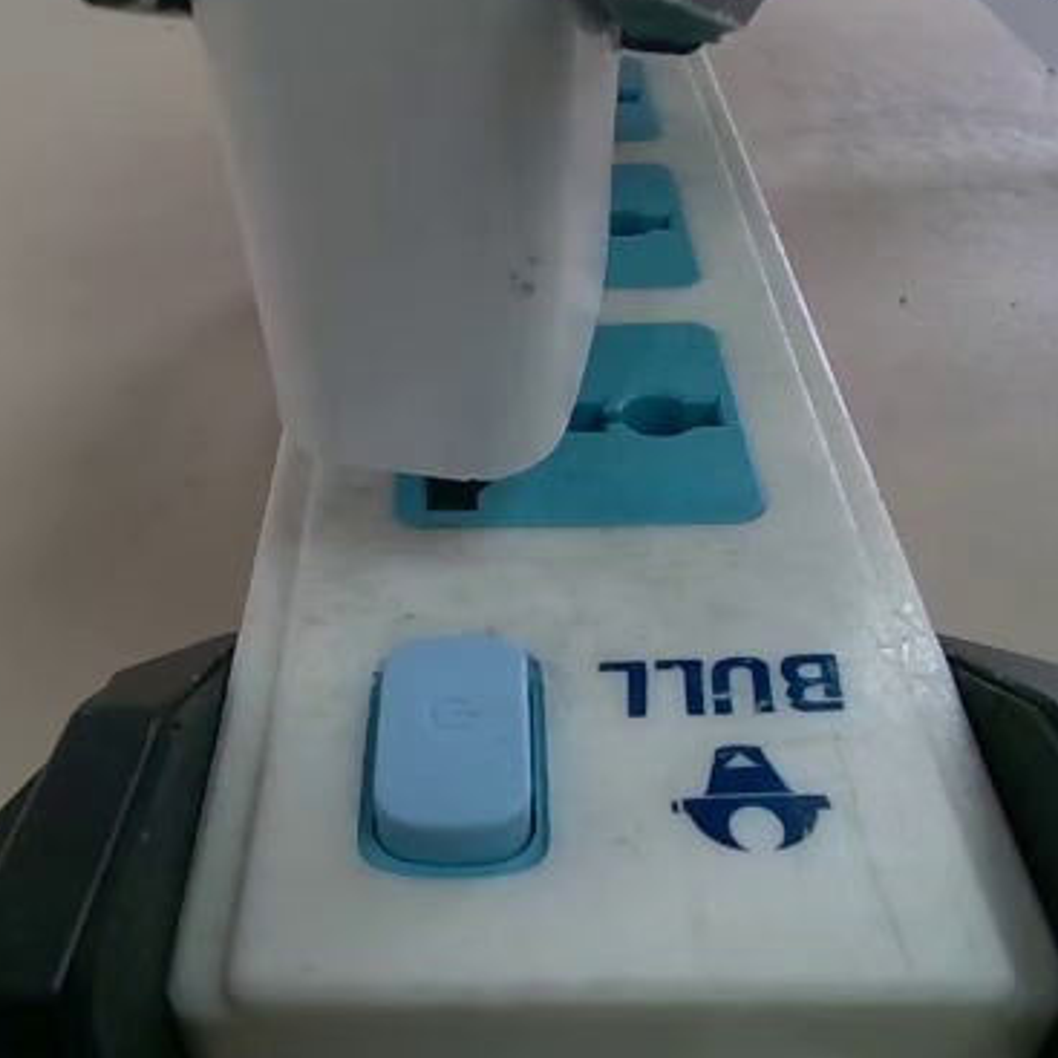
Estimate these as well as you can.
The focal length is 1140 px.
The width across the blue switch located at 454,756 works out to 1.2 centimetres.
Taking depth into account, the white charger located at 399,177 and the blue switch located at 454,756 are 3.8 centimetres apart.
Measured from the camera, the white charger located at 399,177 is 7.2 centimetres away.
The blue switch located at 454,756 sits 7.9 centimetres from the camera.
